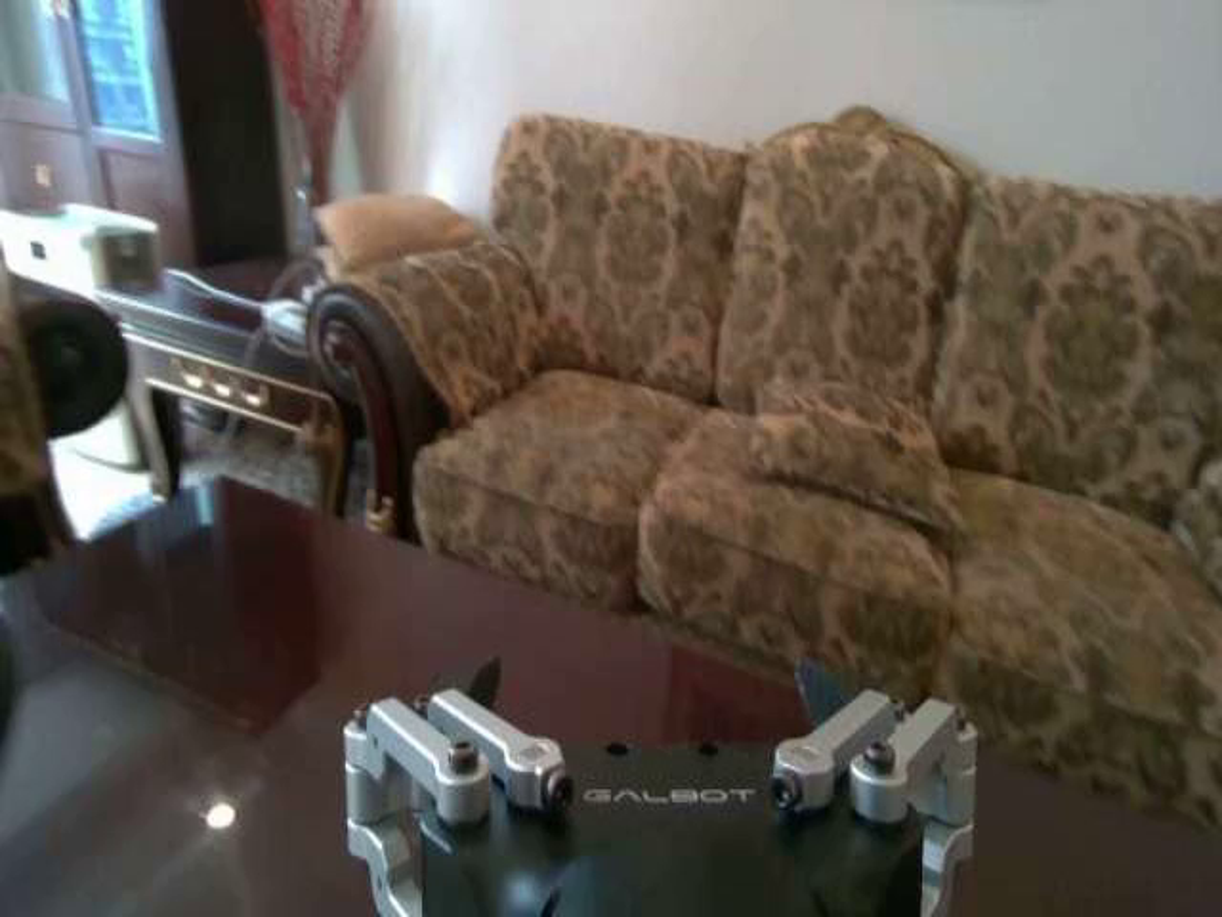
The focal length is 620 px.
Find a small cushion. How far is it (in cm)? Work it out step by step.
Location: (371, 228)
Endpoints: (327, 240), (455, 211)
Apparent span = sqrt((455 - 327)**2 + (240 - 211)**2) = 131 px
Physical span ~ 39.3 cm
Distance = focal length * physical span / apparent span = 620 * 39.3 / 131 = 186.0 cm
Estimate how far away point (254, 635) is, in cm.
76.1
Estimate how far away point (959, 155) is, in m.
1.687
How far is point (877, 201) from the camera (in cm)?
152.7
